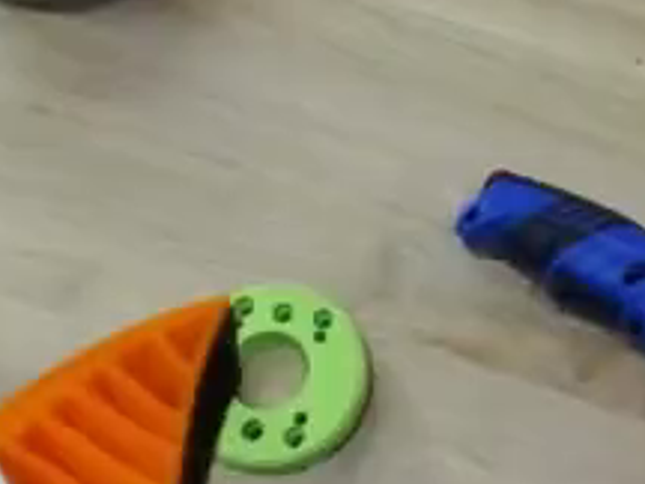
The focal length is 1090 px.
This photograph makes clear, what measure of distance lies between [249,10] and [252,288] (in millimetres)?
177

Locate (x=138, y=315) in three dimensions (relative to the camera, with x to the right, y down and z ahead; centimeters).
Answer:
(-8.7, 3.6, 55.6)

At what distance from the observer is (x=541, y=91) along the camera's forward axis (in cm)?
57.9

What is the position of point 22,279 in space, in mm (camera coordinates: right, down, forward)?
(-145, 19, 572)

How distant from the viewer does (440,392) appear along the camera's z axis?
51.7 cm

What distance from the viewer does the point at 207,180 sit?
58.2 centimetres

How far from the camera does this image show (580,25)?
593 millimetres

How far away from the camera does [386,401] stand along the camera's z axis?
519 mm

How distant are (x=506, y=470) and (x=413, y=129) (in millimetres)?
188

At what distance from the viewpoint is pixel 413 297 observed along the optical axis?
540 millimetres

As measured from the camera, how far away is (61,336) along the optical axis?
55.6 centimetres

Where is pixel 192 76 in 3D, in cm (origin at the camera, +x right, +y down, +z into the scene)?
(-6.7, -8.9, 61.0)

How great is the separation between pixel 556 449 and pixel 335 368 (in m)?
0.11

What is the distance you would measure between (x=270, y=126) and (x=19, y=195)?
0.430ft

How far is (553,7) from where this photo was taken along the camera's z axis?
1.969 ft

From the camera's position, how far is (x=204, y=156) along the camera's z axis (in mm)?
588
